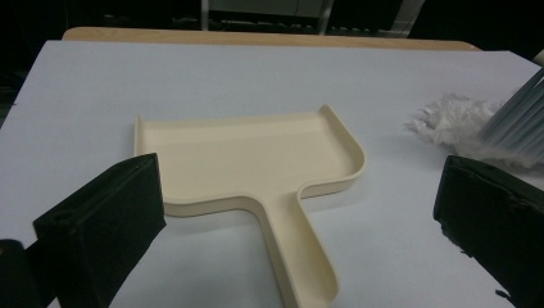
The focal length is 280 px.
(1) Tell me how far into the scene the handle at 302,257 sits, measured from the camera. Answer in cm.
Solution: That's 17.2 cm.
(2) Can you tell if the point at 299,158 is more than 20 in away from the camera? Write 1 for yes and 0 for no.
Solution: 0
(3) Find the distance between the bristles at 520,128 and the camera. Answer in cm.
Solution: It's about 21.8 cm away.
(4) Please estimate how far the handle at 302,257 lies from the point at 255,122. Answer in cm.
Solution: Just about 13.3 cm.
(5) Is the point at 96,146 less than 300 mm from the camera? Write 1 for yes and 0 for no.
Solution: 1
